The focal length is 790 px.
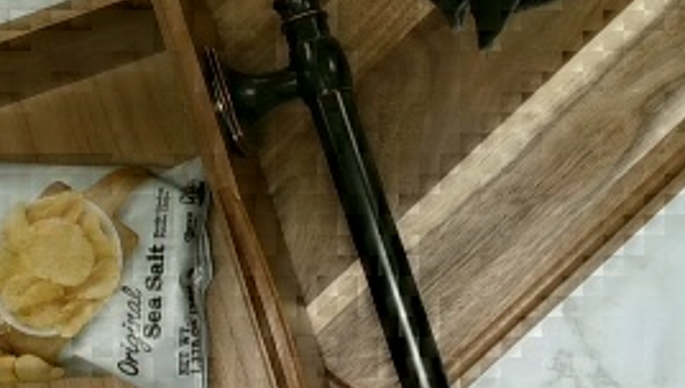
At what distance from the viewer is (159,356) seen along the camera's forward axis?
38.7 cm

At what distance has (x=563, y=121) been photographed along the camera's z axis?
1.423ft

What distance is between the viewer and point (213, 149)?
1.135 ft

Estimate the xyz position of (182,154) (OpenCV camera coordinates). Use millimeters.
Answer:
(-88, -22, 430)

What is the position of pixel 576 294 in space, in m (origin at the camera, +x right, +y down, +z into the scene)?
(0.128, 0.055, 0.441)

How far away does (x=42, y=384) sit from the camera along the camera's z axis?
1.408 ft

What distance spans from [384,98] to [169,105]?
120 millimetres

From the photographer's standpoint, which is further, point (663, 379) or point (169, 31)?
point (663, 379)

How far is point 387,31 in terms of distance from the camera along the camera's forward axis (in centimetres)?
44.2

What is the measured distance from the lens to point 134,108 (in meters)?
0.436

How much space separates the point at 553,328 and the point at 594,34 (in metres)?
0.163

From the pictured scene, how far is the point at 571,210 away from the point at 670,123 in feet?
0.232

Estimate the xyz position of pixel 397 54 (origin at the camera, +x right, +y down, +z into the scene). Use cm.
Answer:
(3.1, -7.8, 44.2)

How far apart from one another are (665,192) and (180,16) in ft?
0.886

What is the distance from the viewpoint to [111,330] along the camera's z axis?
0.383 m

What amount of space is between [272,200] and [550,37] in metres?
0.179

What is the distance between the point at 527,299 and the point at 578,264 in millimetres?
33

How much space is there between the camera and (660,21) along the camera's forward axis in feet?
1.419

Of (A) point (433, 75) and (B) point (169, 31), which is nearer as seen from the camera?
(B) point (169, 31)

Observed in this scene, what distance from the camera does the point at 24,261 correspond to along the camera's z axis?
393 mm

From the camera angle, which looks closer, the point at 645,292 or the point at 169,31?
the point at 169,31
